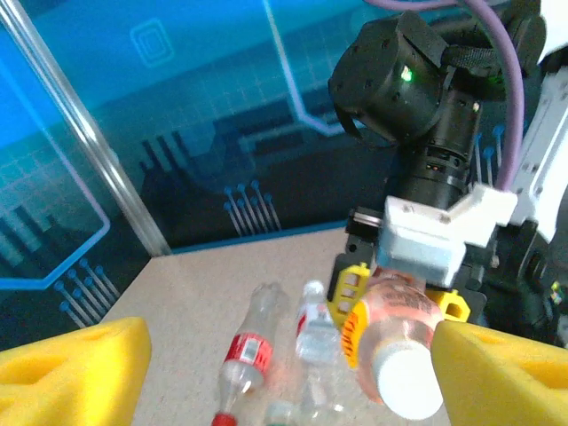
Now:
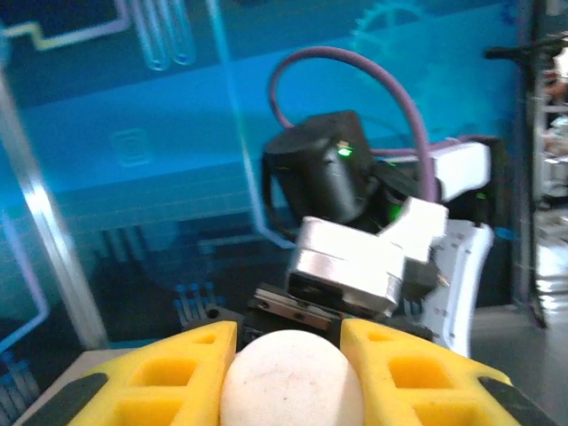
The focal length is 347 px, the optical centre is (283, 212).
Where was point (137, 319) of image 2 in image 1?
[192, 226]
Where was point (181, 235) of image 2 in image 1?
[220, 135]
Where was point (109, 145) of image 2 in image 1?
[130, 45]
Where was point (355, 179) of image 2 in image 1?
moved
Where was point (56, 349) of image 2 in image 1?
[125, 256]
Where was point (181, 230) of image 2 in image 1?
[219, 129]
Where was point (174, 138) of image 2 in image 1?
[194, 23]
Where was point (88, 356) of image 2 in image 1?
[156, 262]
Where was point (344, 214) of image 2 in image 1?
moved
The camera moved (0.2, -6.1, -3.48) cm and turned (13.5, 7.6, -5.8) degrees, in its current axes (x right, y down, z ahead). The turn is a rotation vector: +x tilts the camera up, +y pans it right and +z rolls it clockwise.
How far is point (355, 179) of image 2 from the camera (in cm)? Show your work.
In image 1: it moved, so can't triangulate
Estimated depth ~ 22.0 cm
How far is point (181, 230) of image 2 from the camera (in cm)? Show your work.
In image 1: (219, 129)
Lens distortion: small
Without the rotation = (219, 129) rotated by (-13.5, -7.6, 5.8) degrees = (177, 203)
Disparity in y = 203 - 230 = -27 px
Pixels from centre = 203 - 212 = -9 px
Depth = (focal length * move down - pixels from centre * move ahead) / disparity = (347 * (-6.1) - (-9) * (-3.48)) / (-27) = (-2116.7 - 31.32) / (-27) = -2148.02 / (-27) = 79.6 cm
